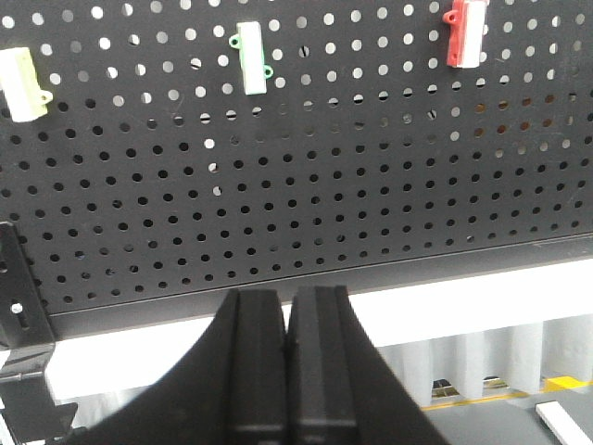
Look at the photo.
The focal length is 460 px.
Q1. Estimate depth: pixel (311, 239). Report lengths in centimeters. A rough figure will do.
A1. 32 cm

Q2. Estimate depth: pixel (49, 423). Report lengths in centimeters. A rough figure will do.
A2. 30 cm

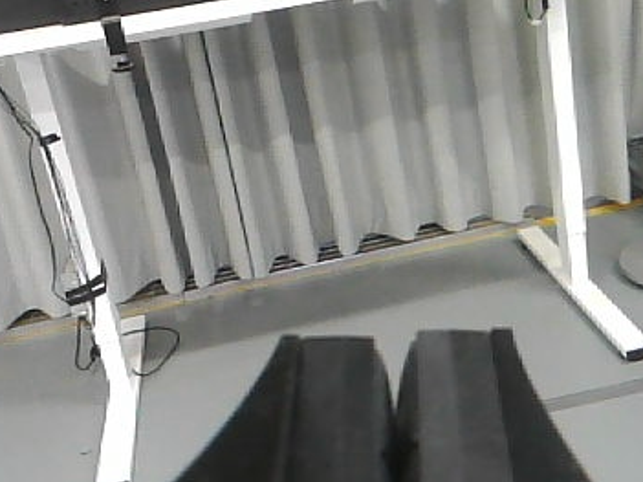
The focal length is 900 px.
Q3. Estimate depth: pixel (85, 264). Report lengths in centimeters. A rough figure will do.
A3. 184 cm

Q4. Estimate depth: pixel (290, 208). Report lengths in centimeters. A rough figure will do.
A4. 231 cm

